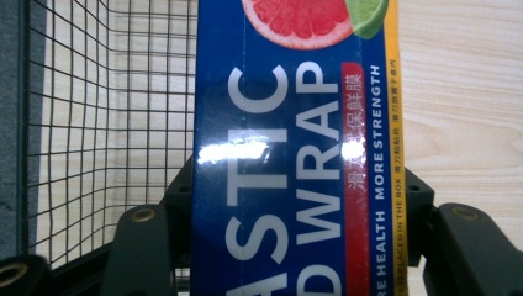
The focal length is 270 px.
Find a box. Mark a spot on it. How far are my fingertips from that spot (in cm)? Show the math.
Where the fingertips would meet: at (284, 165), depth: about 11.4 cm
Box: at (300, 222), depth: about 6.7 cm
Forward = object depth - fingertip depth = 6.7 - 11.4 = -4.7 cm
Right of the fingertips: about 0.0 cm
Down from the fingertips: about 1.1 cm
Straight-line distance = sqrt(forward^2 + right^2 + down^2) = sqrt((-4.7)^2 + 0.0^2 + 1.1^2) = 4.8 cm
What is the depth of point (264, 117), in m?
0.070
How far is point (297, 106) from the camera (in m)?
0.070
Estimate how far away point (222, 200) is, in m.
0.068
